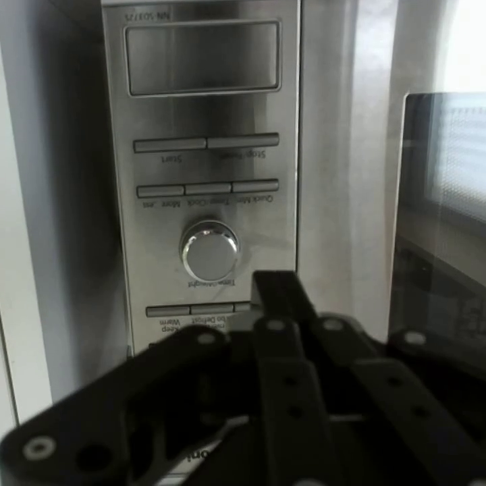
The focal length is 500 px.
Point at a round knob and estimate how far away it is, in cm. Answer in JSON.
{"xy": [211, 254], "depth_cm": 23.6}
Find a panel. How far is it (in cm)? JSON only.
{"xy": [211, 115], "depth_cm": 22.5}
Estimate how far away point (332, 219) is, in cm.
24.3
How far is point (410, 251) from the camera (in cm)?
25.1
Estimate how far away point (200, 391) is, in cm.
12.2
